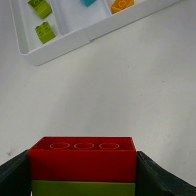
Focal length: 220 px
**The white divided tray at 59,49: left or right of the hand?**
left

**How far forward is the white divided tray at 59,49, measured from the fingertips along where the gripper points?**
about 12.3 inches

